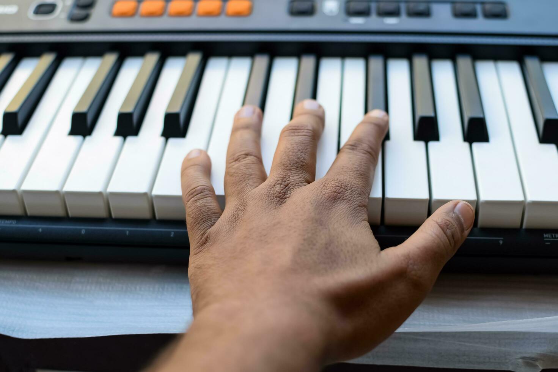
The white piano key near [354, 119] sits 42.5 centimeters from the camera.
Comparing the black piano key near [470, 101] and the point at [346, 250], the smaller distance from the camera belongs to the point at [346, 250].
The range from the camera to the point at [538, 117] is 41.6 centimeters.
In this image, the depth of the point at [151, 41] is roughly 47.4 centimeters.
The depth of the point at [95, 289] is 41.8 centimeters.
